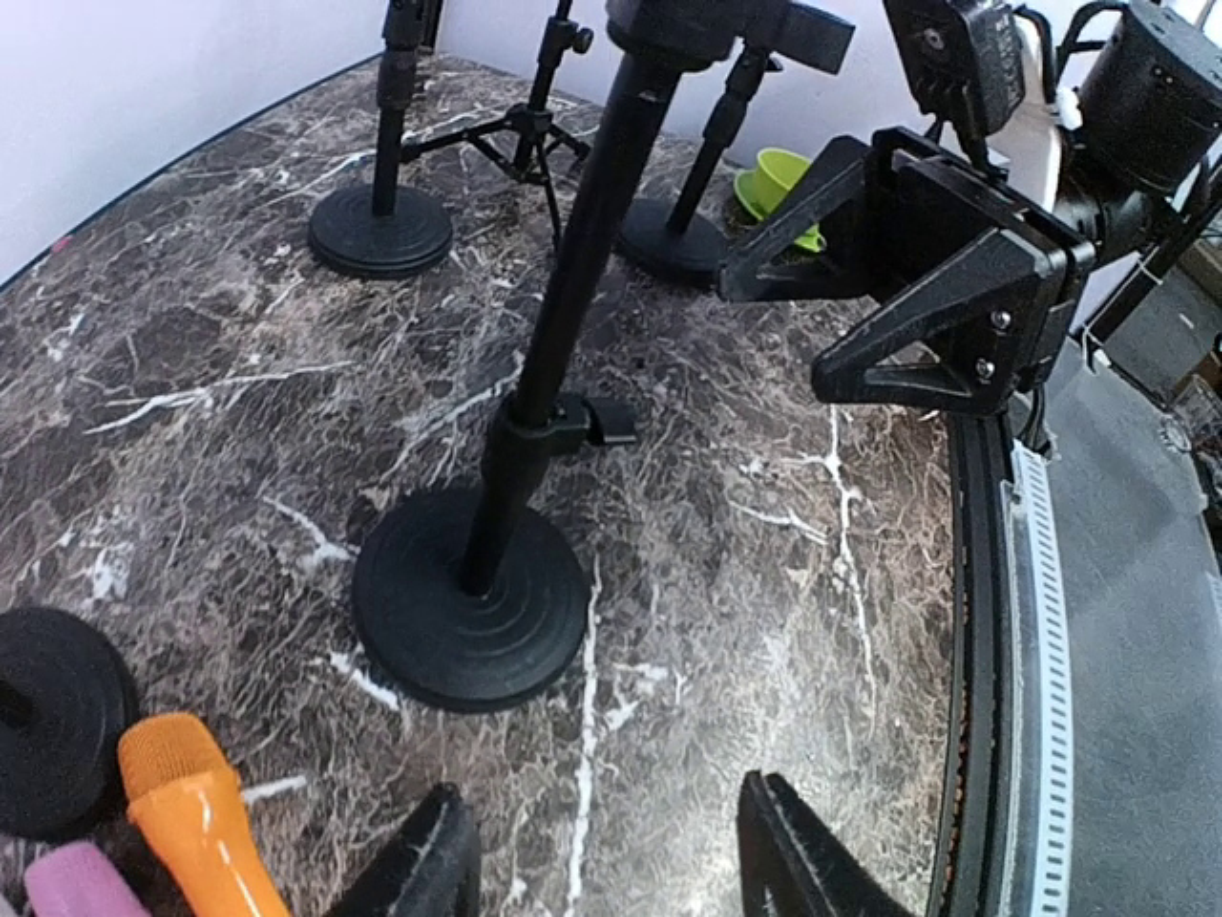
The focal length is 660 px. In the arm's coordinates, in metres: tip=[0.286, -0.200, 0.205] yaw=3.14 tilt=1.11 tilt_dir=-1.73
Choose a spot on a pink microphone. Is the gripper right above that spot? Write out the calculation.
Pink microphone: at (90, 877)
Spot straight below the gripper: (476, 862)
Gap right in the picture ~ -0.150 m
Gap up in the picture ~ -0.036 m
Picture right, in the arm's axes = (cos(yaw), sin(yaw)) = (cos(3.14), sin(3.14)) = (-1.000, 0.002)
Picture up, in the arm's axes = (-sin(yaw), cos(yaw)) = (-0.002, -1.000)
Move = gap right * picture right + gap up * picture up = -0.150 * (-1.000, 0.002) + (-0.036) * (-0.002, -1.000) = (0.150, 0.036) m
Goal = tip + move = (0.286, -0.200) + (0.150, 0.036) = (0.436, -0.164) m
Length of the move = sqrt(0.150**2 + 0.036**2) = 0.154 m
Lined up (within 0.02 m)? 0.154 >= 0.02, so no
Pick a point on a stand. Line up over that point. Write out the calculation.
Stand: at (379, 230)
Spot straight below the gripper: (476, 862)
Gap right in the picture ~ -0.111 m
Gap up in the picture ~ 0.380 m
Picture right, in the arm's axes = (cos(yaw), sin(yaw)) = (cos(3.14), sin(3.14)) = (-1.000, 0.002)
Picture up, in the arm's axes = (-sin(yaw), cos(yaw)) = (-0.002, -1.000)
Move = gap right * picture right + gap up * picture up = -0.111 * (-1.000, 0.002) + 0.380 * (-0.002, -1.000) = (0.110, -0.380) m
Goal = tip + move = (0.286, -0.200) + (0.110, -0.380) = (0.396, -0.580) m
Length of the move = sqrt(0.110**2 + (-0.380)**2) = 0.396 m
Already lined up (within 0.02 m)? 0.396 >= 0.02, so no
